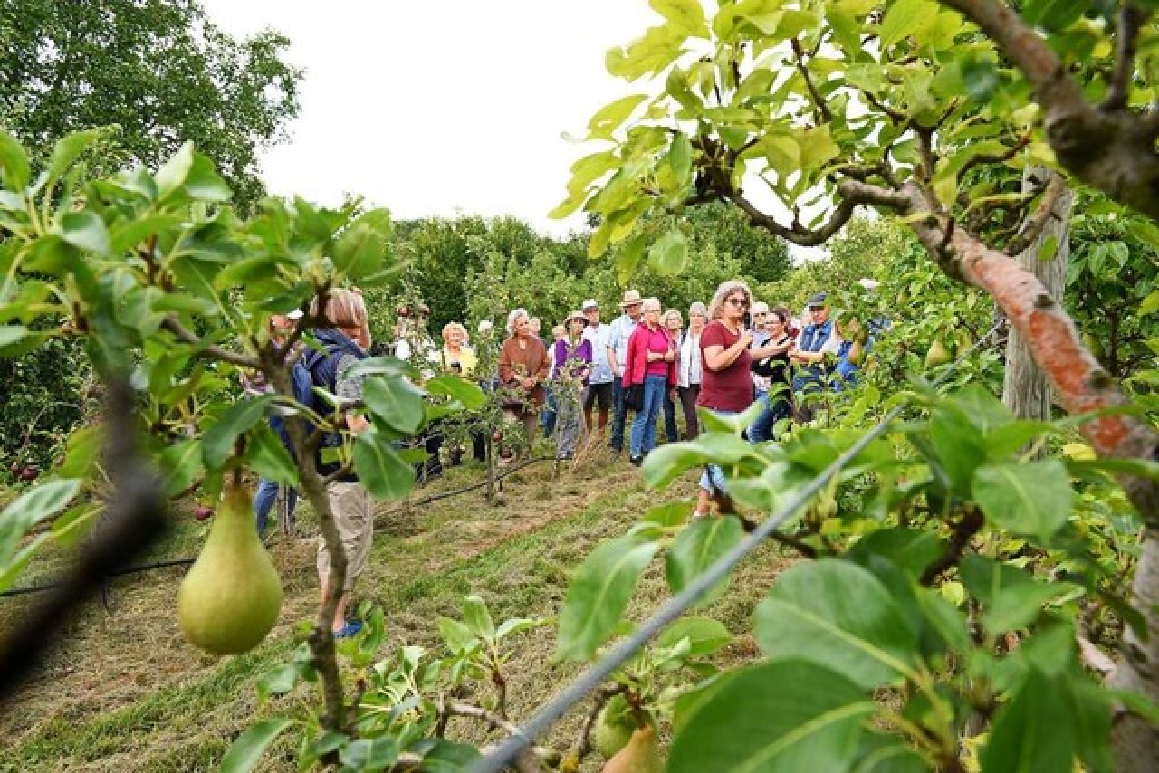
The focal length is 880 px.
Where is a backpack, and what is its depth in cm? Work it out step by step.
Pixel: (323, 379)
Opposite edges: (317, 469), (330, 330)
Size in pixels = √((330 - 317)² + (469 - 330)²) = 140 px
True size ≈ 45.0 cm
Depth = focal length × true size / size in pixels = 880 × 45.0 / 140 = 282.9 cm
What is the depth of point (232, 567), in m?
0.912
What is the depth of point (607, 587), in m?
0.750
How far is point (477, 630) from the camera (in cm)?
114.3
